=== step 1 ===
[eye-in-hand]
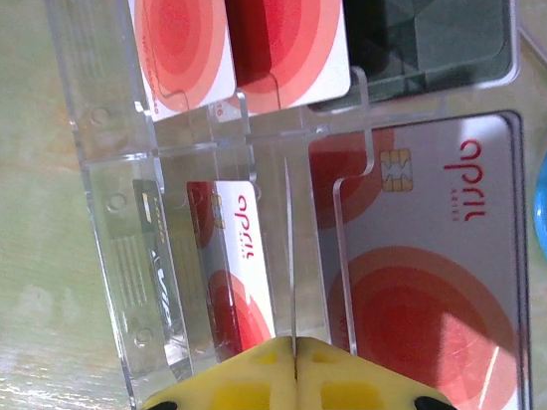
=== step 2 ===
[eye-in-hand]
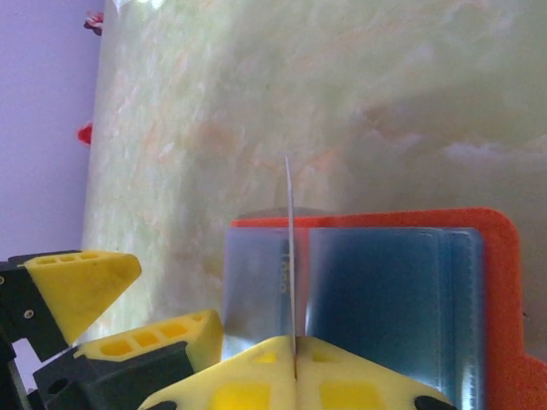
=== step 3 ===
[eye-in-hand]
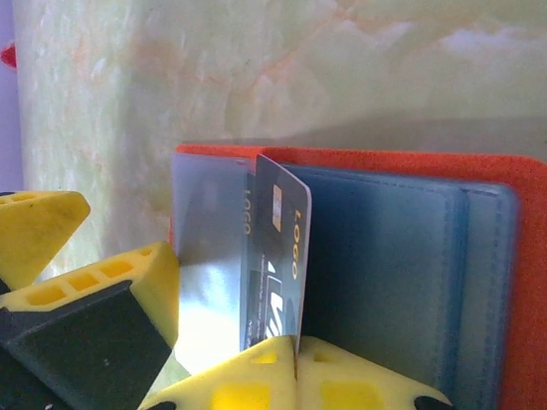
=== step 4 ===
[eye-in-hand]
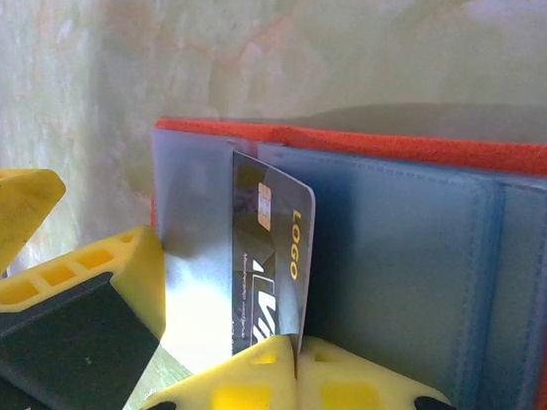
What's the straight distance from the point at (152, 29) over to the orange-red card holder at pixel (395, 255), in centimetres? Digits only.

13.0

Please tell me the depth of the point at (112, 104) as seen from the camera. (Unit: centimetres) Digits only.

18.9

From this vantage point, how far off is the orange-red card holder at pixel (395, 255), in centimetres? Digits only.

7.7

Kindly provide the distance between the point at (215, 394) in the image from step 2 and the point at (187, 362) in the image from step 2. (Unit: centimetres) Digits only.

8.9

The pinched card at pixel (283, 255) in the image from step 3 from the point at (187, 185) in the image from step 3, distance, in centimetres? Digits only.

7.7

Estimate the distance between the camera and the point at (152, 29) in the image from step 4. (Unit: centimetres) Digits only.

15.2

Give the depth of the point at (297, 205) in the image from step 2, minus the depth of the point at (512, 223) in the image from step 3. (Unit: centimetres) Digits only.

9.6

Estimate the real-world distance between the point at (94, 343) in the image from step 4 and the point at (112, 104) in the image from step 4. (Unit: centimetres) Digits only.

11.7

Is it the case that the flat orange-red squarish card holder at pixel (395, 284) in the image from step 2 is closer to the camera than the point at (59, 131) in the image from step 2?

Yes.

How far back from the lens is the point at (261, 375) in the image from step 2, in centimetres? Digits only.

7.3

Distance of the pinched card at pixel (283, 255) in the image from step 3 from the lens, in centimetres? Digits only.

10.1

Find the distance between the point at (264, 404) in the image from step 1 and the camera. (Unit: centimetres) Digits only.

7.2

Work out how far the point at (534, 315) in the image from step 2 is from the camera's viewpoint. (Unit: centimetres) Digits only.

8.8

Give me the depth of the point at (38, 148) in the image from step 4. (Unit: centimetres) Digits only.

30.0

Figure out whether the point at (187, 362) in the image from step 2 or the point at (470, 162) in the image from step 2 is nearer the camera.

point at (470, 162) in the image from step 2

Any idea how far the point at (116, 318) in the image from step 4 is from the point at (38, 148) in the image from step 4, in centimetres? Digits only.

23.5

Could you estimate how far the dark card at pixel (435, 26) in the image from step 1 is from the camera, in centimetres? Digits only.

9.1

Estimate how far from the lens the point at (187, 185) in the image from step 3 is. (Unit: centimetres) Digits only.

16.5

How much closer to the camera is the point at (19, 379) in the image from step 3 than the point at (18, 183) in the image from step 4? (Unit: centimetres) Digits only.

8.5

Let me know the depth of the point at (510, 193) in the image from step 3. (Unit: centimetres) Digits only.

6.8

